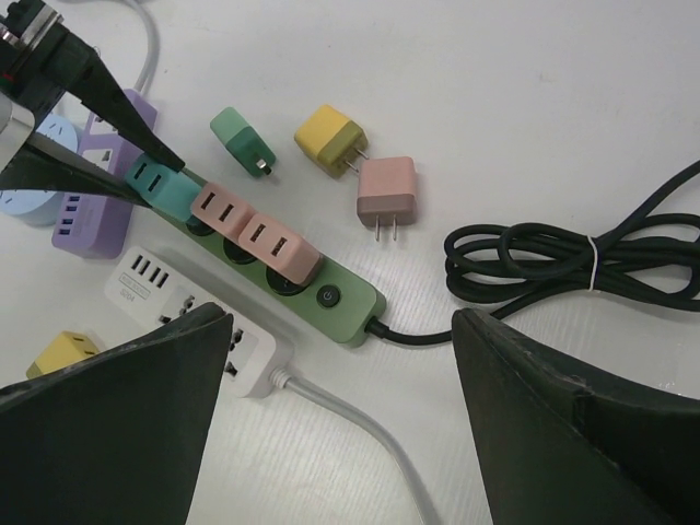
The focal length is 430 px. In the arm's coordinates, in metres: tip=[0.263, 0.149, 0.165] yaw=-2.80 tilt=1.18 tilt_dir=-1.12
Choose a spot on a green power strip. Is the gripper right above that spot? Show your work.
Green power strip: pixel (339, 303)
Spot straight below the gripper: (403, 351)
Gap right in the image ≈ -0.037 m
Gap up in the image ≈ 0.029 m
Image right, in the arm's axes = (cos(yaw), sin(yaw)) = (cos(-2.80), sin(-2.80)) = (-0.942, -0.335)
Image up, in the arm's axes = (-sin(yaw), cos(yaw)) = (0.335, -0.942)
Move = gap right × image right + gap up × image up = -0.037 × (-0.942, -0.335) + 0.029 × (0.335, -0.942) = (0.045, -0.015) m
Target = tip + move = (0.263, 0.149) + (0.045, -0.015) = (0.308, 0.134) m
Distance to move = √(0.045² + (-0.015)²) = 0.047 m
Lined up (within 0.02 m)? 0.047 ≥ 0.02, so no
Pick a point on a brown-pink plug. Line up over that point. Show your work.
Brown-pink plug: pixel (387, 179)
Spot straight below the gripper: (403, 351)
Gap right in the image ≈ -0.004 m
Gap up in the image ≈ 0.118 m
Image right, in the arm's axes = (cos(yaw), sin(yaw)) = (cos(-2.80), sin(-2.80)) = (-0.942, -0.335)
Image up, in the arm's axes = (-sin(yaw), cos(yaw)) = (0.335, -0.942)
Move = gap right × image right + gap up × image up = -0.004 × (-0.942, -0.335) + 0.118 × (0.335, -0.942) = (0.043, -0.110) m
Target = tip + move = (0.263, 0.149) + (0.043, -0.110) = (0.306, 0.039) m
Distance to move = √(0.043² + (-0.110)²) = 0.118 m
Lined up to begin with (within 0.02 m)? 0.118 ≥ 0.02, so no
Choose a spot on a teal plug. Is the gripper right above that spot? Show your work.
Teal plug: pixel (230, 126)
Spot straight below the gripper: (403, 351)
Gap right in the image ≈ -0.126 m
Gap up in the image ≈ 0.174 m
Image right, in the arm's axes = (cos(yaw), sin(yaw)) = (cos(-2.80), sin(-2.80)) = (-0.942, -0.335)
Image up, in the arm's axes = (-sin(yaw), cos(yaw)) = (0.335, -0.942)
Move = gap right × image right + gap up × image up = -0.126 × (-0.942, -0.335) + 0.174 × (0.335, -0.942) = (0.177, -0.122) m
Target = tip + move = (0.263, 0.149) + (0.177, -0.122) = (0.440, 0.027) m
Distance to move = √(0.177² + (-0.122)²) = 0.215 m
Lined up (within 0.02 m)? 0.215 ≥ 0.02, so no
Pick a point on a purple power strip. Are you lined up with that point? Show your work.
Purple power strip: pixel (91, 229)
Spot straight below the gripper: (403, 351)
Gap right in the image ≈ -0.256 m
Gap up in the image ≈ 0.103 m
Image right, in the arm's axes = (cos(yaw), sin(yaw)) = (cos(-2.80), sin(-2.80)) = (-0.942, -0.335)
Image up, in the arm's axes = (-sin(yaw), cos(yaw)) = (0.335, -0.942)
Move = gap right × image right + gap up × image up = -0.256 × (-0.942, -0.335) + 0.103 × (0.335, -0.942) = (0.276, -0.011) m
Target = tip + move = (0.263, 0.149) + (0.276, -0.011) = (0.539, 0.138) m
Distance to move = √(0.276² + (-0.011)²) = 0.276 m
Lined up (within 0.02 m)? 0.276 ≥ 0.02, so no
